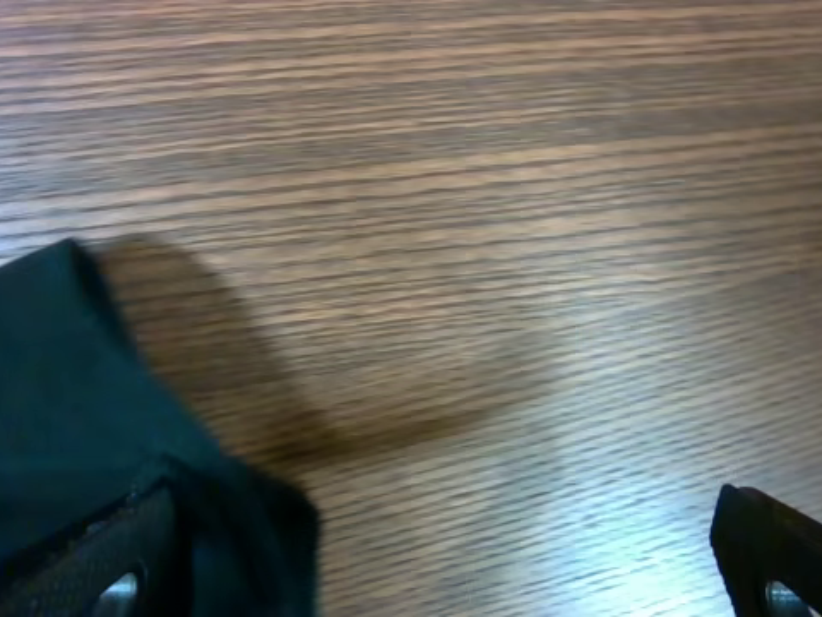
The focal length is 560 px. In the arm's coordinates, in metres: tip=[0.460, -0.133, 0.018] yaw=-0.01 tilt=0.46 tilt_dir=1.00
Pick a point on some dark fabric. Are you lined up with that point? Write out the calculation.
Dark fabric: at (57, 431)
Where the gripper would land: (429, 463)
Offset right in the picture ~ -0.071 m
Offset up in the picture ~ 0.010 m
Picture right, in the arm's axes = (cos(yaw), sin(yaw)) = (cos(-0.01), sin(-0.01)) = (1.000, -0.010)
Picture up, in the arm's axes = (-sin(yaw), cos(yaw)) = (0.010, 1.000)
Move = offset right * picture right + offset up * picture up = -0.071 * (1.000, -0.010) + 0.010 * (0.010, 1.000) = (-0.071, 0.011) m
Goal = tip + move = (0.460, -0.133) + (-0.071, 0.011) = (0.389, -0.122) m
Length of the move = sqrt((-0.071)**2 + 0.011**2) = 0.072 m
Lined up (within 0.02 m)? 0.072 >= 0.02, so no
